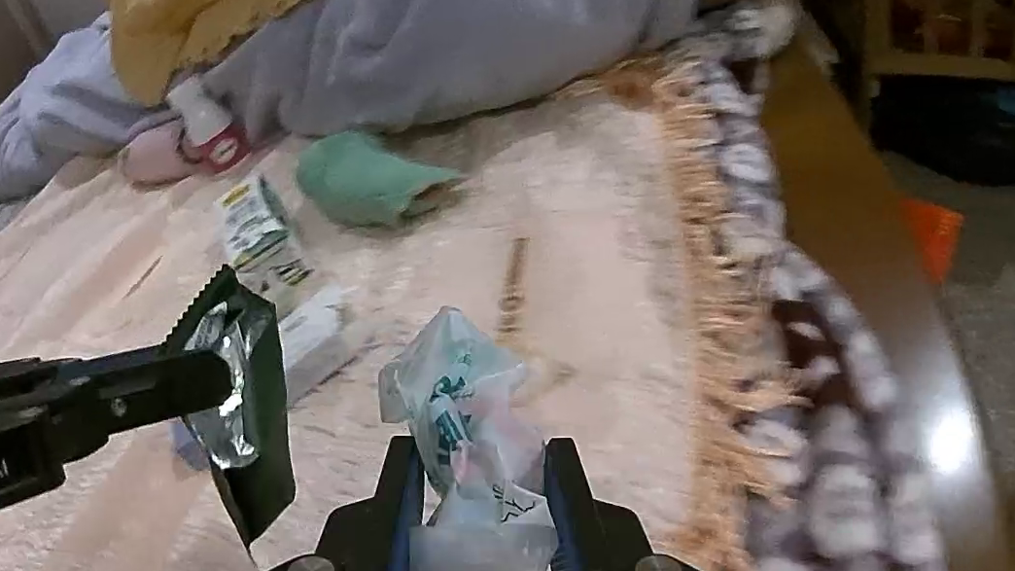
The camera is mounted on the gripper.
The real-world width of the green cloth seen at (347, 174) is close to 5.2 centimetres.
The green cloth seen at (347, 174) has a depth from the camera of 38.2 centimetres.
